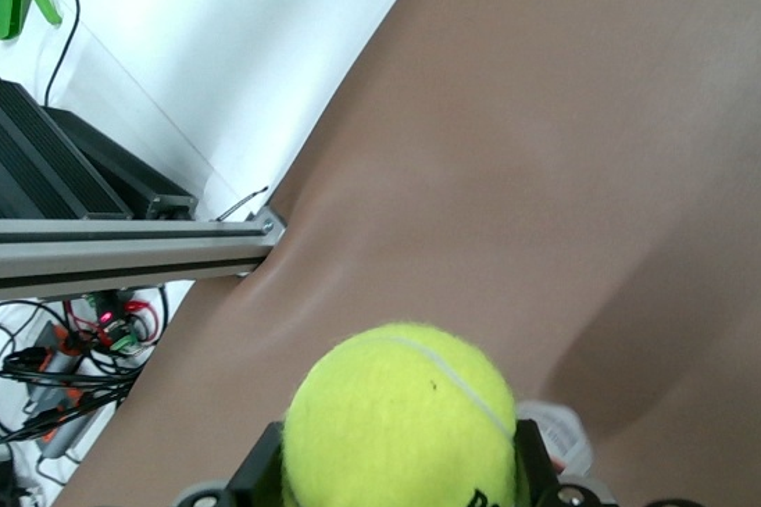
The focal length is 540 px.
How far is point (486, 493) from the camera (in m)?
0.124
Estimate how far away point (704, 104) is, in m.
0.401
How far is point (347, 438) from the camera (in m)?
0.122
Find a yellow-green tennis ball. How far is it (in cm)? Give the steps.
Pixel: (399, 425)
Edges: (283, 450), (513, 450)
Apparent size = 513 − 283 = 230 px
Actual size ≈ 5.6 cm
Distance = focal length × actual size ÷ apparent size = 540 × 5.6 ÷ 230 = 13.1 cm
